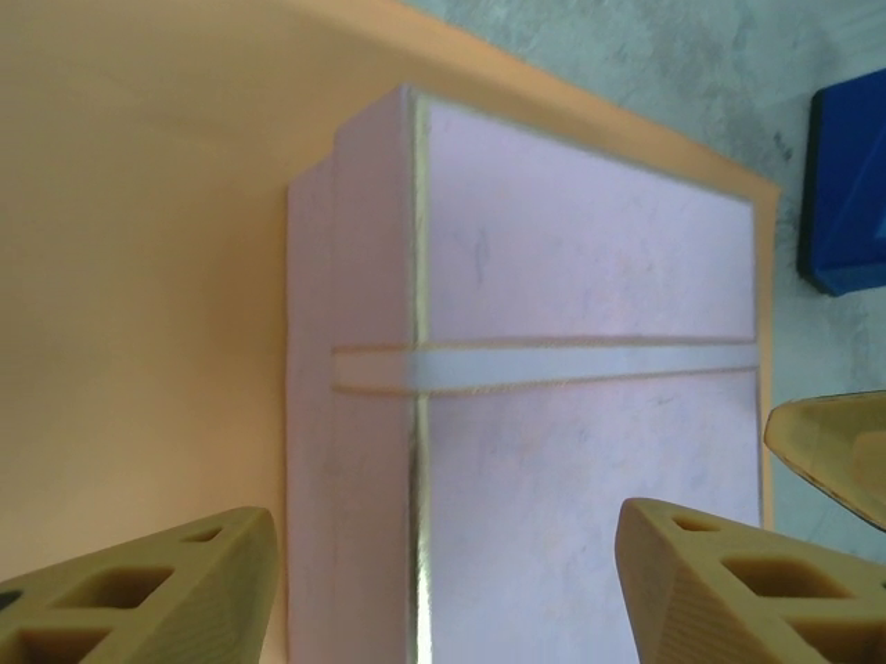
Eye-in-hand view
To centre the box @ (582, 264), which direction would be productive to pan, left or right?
Right
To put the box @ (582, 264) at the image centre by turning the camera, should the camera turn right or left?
Right
